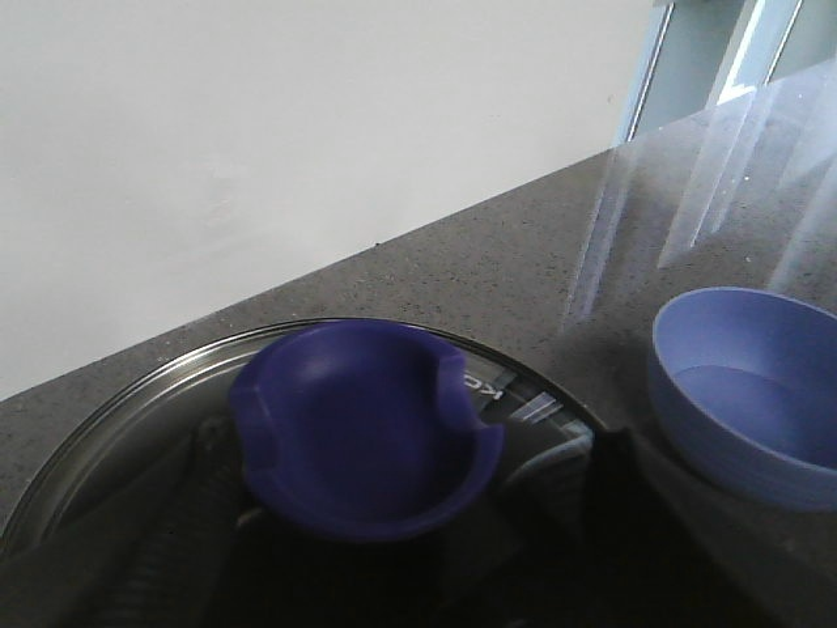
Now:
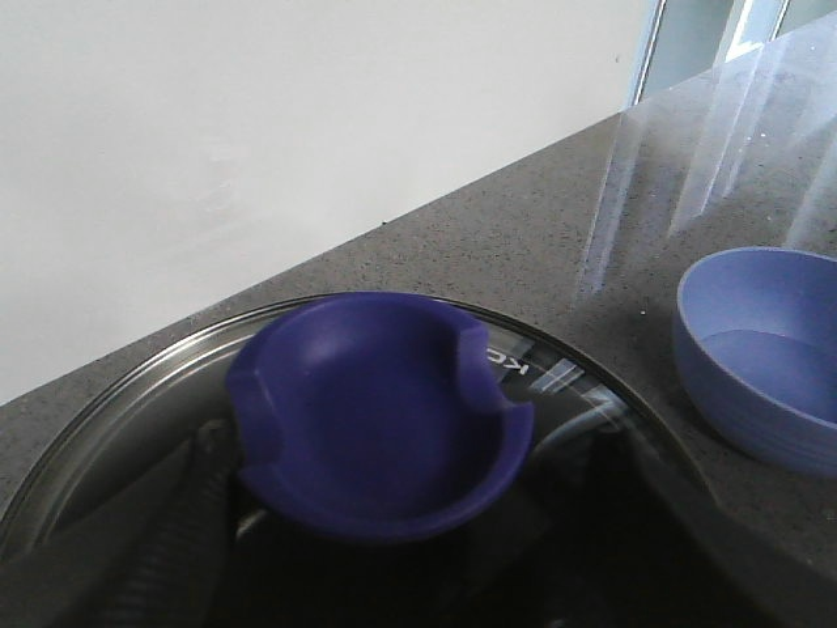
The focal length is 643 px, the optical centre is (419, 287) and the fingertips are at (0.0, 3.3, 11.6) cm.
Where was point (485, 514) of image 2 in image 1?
[457, 523]
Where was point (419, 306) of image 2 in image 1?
[403, 335]
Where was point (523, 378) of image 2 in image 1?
[503, 407]
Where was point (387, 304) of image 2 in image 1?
[376, 332]
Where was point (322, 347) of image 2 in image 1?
[316, 368]
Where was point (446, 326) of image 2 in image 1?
[428, 353]
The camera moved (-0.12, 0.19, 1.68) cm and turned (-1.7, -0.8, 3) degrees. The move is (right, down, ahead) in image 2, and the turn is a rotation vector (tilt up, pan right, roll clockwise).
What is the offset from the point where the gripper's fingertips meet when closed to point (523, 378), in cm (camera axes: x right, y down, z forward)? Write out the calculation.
Match in image 1: (503, 407)
Lens distortion: small
Corrected for the turn = (503, 407) rotated by (1.7, 0.8, -3) degrees = (517, 383)
Disparity in x = 517 - 523 = -6 px, too small to triangulate
Depth by eye ≈ 20.1 cm
Right of the camera = (x - centre x) × depth / focal length = (523 - 419) × 20.1 / 643 = 3.3 cm
Down from the camera = (y - centre y) × depth / focal length = (378 - 287) × 20.1 / 643 = 2.8 cm
Offset = (right, down, depth) - fingertips = (3.3, 2.8, 20.1) - (0.0, 3.3, 11.6) = (3.3, -0.5, 8.5) cm
Would closing now pinch that exact spot? no
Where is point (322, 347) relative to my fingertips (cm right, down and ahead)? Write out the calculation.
Match in image 1: (316, 368)
Lens distortion: small
Corrected for the turn = (316, 368) rotated by (1.7, 0.8, -3) degrees = (329, 354)
Disparity in x = 329 - 322 = 7 px, too small to triangulate
Depth by eye ≈ 13.8 cm
Right of the camera = (x - centre x) × depth / focal length = (322 - 419) × 13.8 / 643 = -2.1 cm
Down from the camera = (y - centre y) × depth / focal length = (347 - 287) × 13.8 / 643 = 1.3 cm
Offset = (right, down, depth) - fingertips = (-2.1, 1.3, 13.8) - (0.0, 3.3, 11.6) = (-2.1, -2.0, 2.2) cm
Would closing now pinch that exact spot? no
